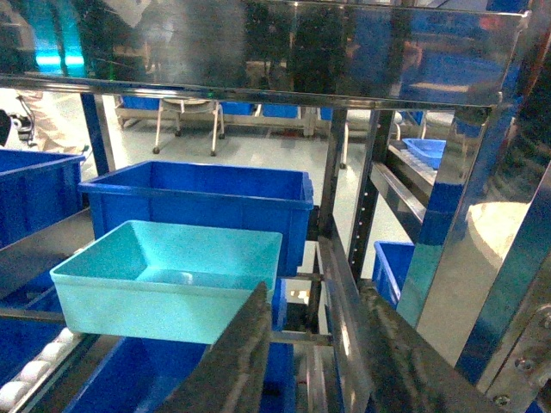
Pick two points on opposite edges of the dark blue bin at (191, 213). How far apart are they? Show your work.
True span: about 45.1 cm
Edge pixels: (90, 205), (306, 224)
Apparent span = sqrt((306 - 90)^2 + (224 - 205)^2) = 217 px
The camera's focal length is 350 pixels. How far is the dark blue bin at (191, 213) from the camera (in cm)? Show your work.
Distance = focal length * true span / apparent span = 350 * 45.1 / 217 = 72.7 cm
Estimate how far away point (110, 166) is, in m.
1.02
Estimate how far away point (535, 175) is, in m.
0.17
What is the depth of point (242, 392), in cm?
6.3
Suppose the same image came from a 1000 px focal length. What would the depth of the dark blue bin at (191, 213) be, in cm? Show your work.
Distance = focal length * true span / apparent span = 1000 * 45.1 / 217 = 207.8 cm
